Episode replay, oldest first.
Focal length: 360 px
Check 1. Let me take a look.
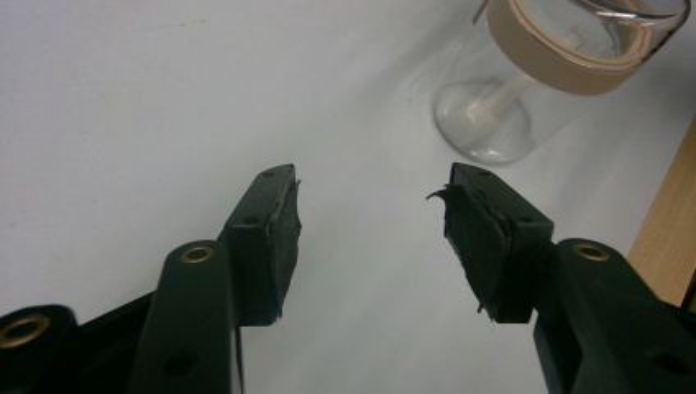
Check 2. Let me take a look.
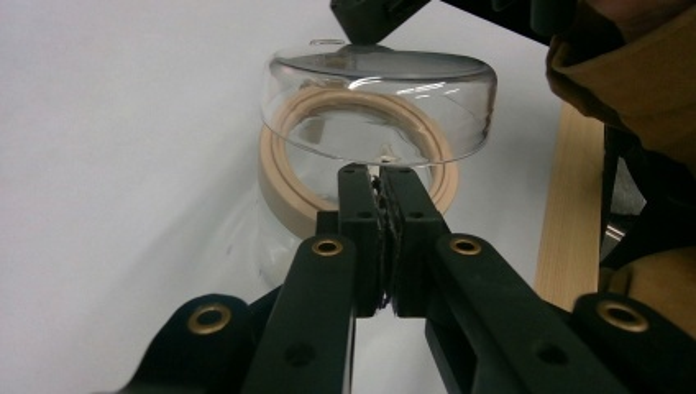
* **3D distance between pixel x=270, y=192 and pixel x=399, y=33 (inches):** 12.8
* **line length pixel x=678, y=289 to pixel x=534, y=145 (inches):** 5.7
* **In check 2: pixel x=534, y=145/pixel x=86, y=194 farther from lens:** pixel x=534, y=145
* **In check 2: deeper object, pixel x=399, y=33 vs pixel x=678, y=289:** pixel x=399, y=33
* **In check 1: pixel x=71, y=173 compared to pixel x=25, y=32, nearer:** pixel x=71, y=173
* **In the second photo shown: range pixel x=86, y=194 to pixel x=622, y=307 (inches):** 9.6
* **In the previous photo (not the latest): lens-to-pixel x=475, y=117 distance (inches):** 8.4
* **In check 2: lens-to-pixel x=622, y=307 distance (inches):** 2.3
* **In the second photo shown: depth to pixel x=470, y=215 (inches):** 10.0
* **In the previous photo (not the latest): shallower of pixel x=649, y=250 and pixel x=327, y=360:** pixel x=327, y=360
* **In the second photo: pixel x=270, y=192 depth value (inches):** 4.5
